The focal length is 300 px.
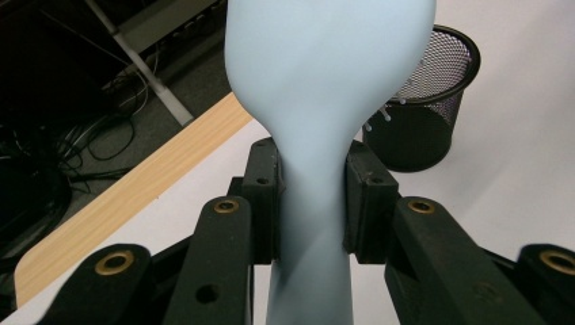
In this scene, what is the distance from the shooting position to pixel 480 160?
10.45 inches

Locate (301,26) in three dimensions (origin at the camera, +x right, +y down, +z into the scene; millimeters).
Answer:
(4, -39, 83)

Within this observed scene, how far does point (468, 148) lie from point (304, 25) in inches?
10.02

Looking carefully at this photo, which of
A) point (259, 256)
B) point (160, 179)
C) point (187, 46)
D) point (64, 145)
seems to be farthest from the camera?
point (187, 46)

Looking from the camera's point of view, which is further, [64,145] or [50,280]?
[64,145]

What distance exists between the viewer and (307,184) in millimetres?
93

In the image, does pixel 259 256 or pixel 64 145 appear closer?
pixel 259 256

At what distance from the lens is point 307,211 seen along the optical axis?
0.092 meters

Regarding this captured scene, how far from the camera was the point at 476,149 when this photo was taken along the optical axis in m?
0.272

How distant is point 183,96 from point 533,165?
1551 mm

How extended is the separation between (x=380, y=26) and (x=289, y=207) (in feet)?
0.198

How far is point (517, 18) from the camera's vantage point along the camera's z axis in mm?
349

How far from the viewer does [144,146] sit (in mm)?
1406

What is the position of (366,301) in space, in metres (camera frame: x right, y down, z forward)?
(0.061, 0.108, 0.227)

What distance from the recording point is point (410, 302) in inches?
2.63

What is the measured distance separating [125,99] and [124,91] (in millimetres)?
85

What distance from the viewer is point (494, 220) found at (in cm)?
23.5
